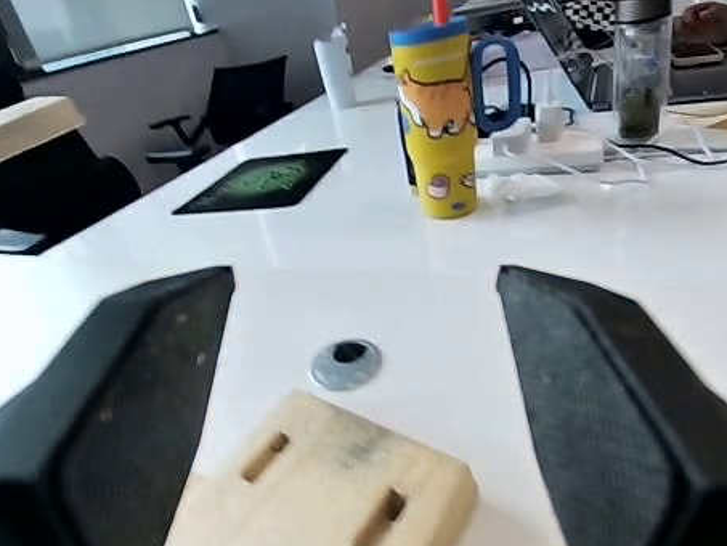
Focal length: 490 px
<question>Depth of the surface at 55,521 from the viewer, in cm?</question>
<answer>~5.3 centimetres.</answer>
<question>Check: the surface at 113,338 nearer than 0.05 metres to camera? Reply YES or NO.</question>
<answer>NO.</answer>
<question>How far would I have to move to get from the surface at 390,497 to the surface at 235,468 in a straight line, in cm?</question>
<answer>~9.8 centimetres.</answer>
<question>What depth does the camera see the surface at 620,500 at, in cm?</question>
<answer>~6.3 centimetres.</answer>
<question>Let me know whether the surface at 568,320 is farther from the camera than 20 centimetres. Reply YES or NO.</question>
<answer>NO.</answer>
